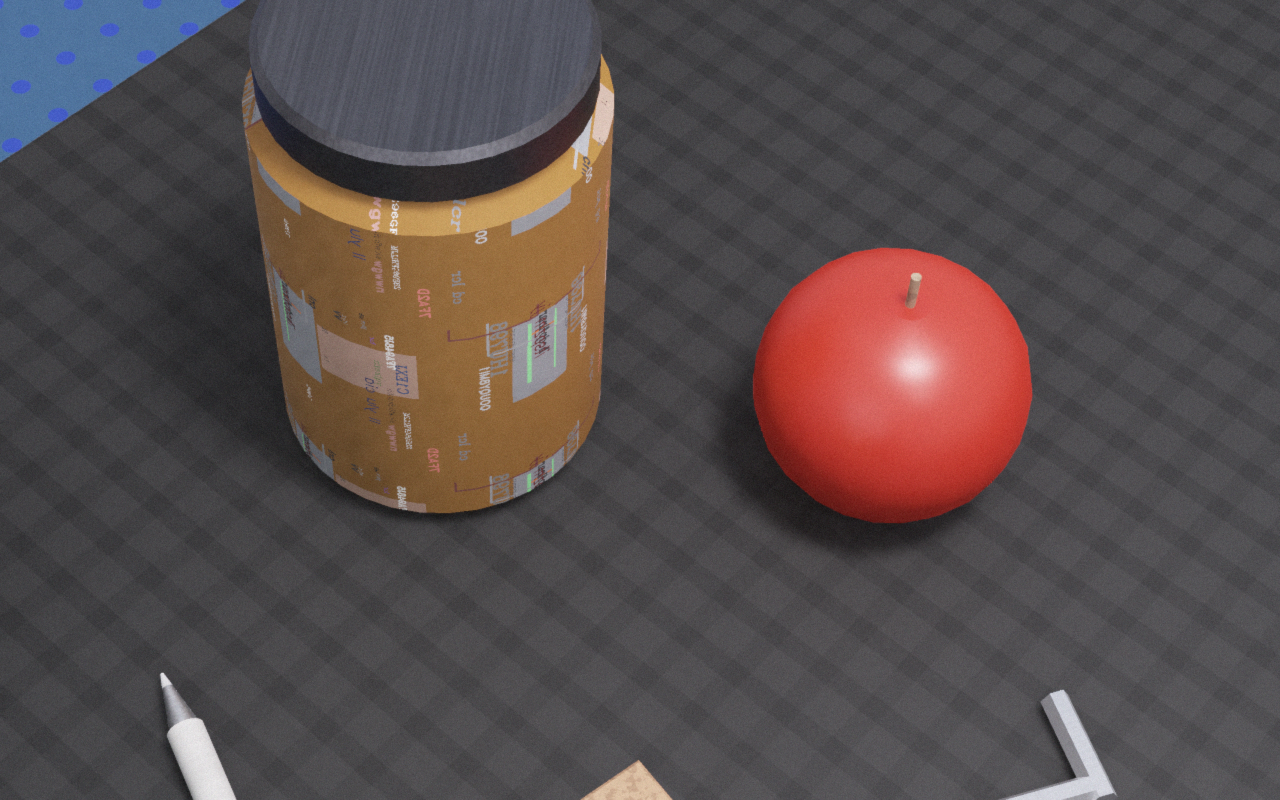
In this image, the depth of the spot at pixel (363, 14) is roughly 45.7 centimeters.
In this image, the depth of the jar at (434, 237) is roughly 44.6 centimeters.
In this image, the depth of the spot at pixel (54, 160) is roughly 60.4 centimeters.
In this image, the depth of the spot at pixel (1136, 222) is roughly 60.8 centimeters.
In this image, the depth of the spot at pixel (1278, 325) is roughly 58.7 centimeters.
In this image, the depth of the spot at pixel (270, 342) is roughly 56.8 centimeters.
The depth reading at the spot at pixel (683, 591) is 52.6 centimeters.
